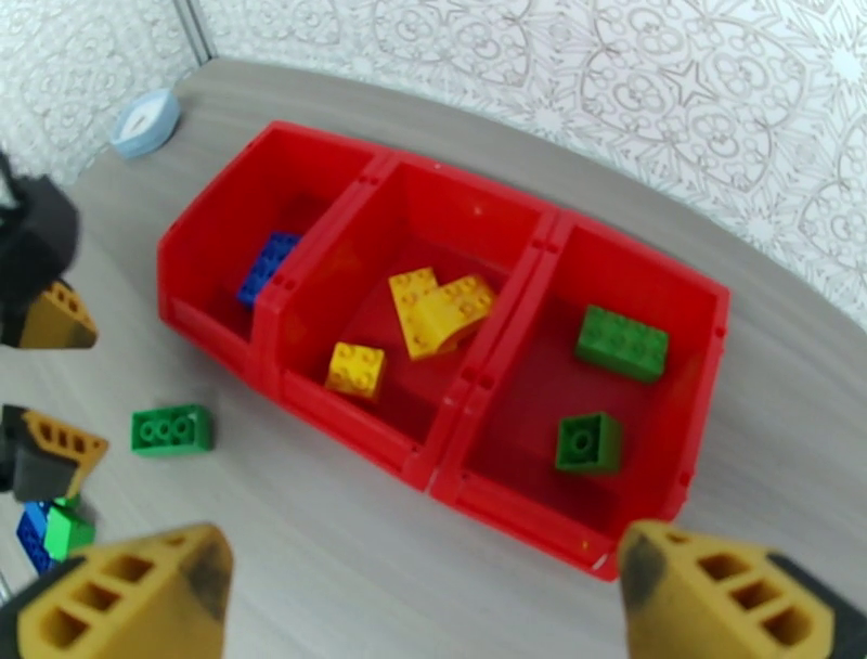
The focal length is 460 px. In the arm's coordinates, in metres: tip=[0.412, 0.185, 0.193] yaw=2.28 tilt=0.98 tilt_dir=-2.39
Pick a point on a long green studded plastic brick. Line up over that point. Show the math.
Long green studded plastic brick: pixel (167, 430)
Going straight down, the gripper lands at: (458, 558)
Offset right in the image ~ -0.207 m
Offset up in the image ~ 0.075 m
Image right, in the arm's axes = (cos(yaw), sin(yaw)) = (cos(2.28), sin(2.28)) = (-0.651, 0.759)
Image up, in the arm's axes = (-sin(yaw), cos(yaw)) = (-0.759, -0.651)
Move = offset right * image right + offset up * image up = -0.207 * (-0.651, 0.759) + 0.075 * (-0.759, -0.651) = (0.078, -0.206) m
New position = tip + move = (0.412, 0.185) + (0.078, -0.206) = (0.490, -0.021) m
Length of the move = sqrt(0.078**2 + (-0.206)**2) = 0.220 m
Lined up already (within 0.02 m)? 0.220 >= 0.02, so no
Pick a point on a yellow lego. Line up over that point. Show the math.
Yellow lego: pixel (357, 366)
Going straight down, the gripper lands at: (458, 558)
Offset right in the image ~ -0.060 m
Offset up in the image ~ 0.119 m
Image right, in the arm's axes = (cos(yaw), sin(yaw)) = (cos(2.28), sin(2.28)) = (-0.651, 0.759)
Image up, in the arm's axes = (-sin(yaw), cos(yaw)) = (-0.759, -0.651)
Move = offset right * image right + offset up * image up = -0.060 * (-0.651, 0.759) + 0.119 * (-0.759, -0.651) = (-0.051, -0.123) m
New position = tip + move = (0.412, 0.185) + (-0.051, -0.123) = (0.361, 0.062) m
Length of the move = sqrt((-0.051)**2 + (-0.123)**2) = 0.133 m
Lined up already (within 0.02 m)? 0.133 >= 0.02, so no
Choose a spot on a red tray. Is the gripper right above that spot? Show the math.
Red tray: pixel (462, 424)
Going straight down, the gripper lands at: (458, 558)
Offset right in the image ~ 0.005 m
Offset up in the image ~ 0.064 m
Image right, in the arm's axes = (cos(yaw), sin(yaw)) = (cos(2.28), sin(2.28)) = (-0.651, 0.759)
Image up, in the arm's axes = (-sin(yaw), cos(yaw)) = (-0.759, -0.651)
Move = offset right * image right + offset up * image up = 0.005 * (-0.651, 0.759) + 0.064 * (-0.759, -0.651) = (-0.052, -0.038) m
New position = tip + move = (0.412, 0.185) + (-0.052, -0.038) = (0.360, 0.147) m
Length of the move = sqrt((-0.052)**2 + (-0.038)**2) = 0.064 m
Lined up (within 0.02 m)? 0.064 >= 0.02, so no
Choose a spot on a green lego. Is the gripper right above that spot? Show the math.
Green lego: pixel (618, 344)
Going straight down, the gripper lands at: (458, 558)
Offset right in the image ~ 0.109 m
Offset up in the image ~ 0.125 m
Image right, in the arm's axes = (cos(yaw), sin(yaw)) = (cos(2.28), sin(2.28)) = (-0.651, 0.759)
Image up, in the arm's axes = (-sin(yaw), cos(yaw)) = (-0.759, -0.651)
Move = offset right * image right + offset up * image up = 0.109 * (-0.651, 0.759) + 0.125 * (-0.759, -0.651) = (-0.166, 0.001) m
New position = tip + move = (0.412, 0.185) + (-0.166, 0.001) = (0.246, 0.186) m
Length of the move = sqrt((-0.166)**2 + 0.001**2) = 0.166 m
Lined up (within 0.02 m)? 0.166 >= 0.02, so no
